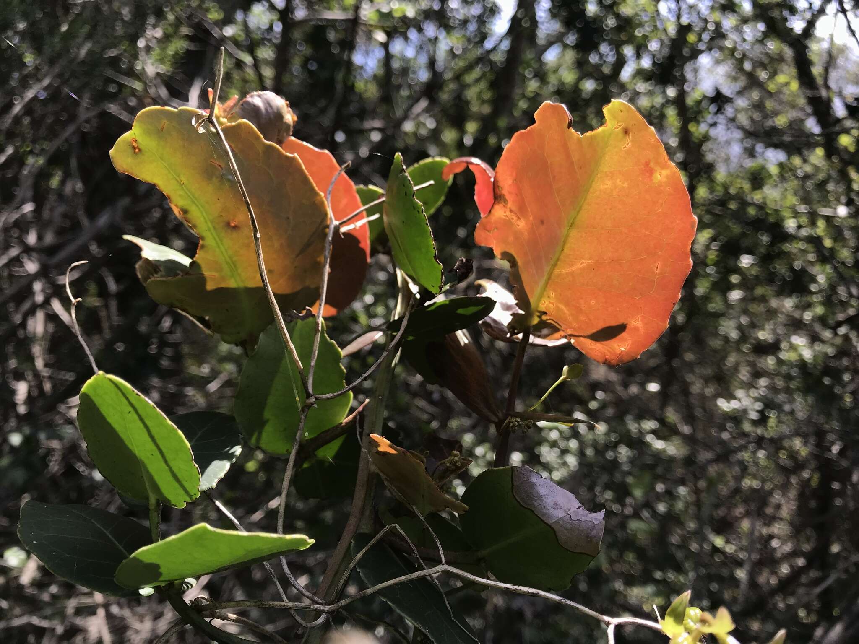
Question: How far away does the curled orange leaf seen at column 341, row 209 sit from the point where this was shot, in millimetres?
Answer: Around 261 mm

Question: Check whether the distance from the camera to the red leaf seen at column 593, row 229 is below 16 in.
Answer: Yes

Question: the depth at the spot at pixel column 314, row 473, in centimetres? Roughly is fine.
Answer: Around 25 cm

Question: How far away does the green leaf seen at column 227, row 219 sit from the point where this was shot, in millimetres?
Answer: Around 234 mm

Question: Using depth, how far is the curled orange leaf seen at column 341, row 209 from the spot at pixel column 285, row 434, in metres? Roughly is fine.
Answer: Around 0.07 m

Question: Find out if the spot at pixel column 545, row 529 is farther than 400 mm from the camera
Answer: No

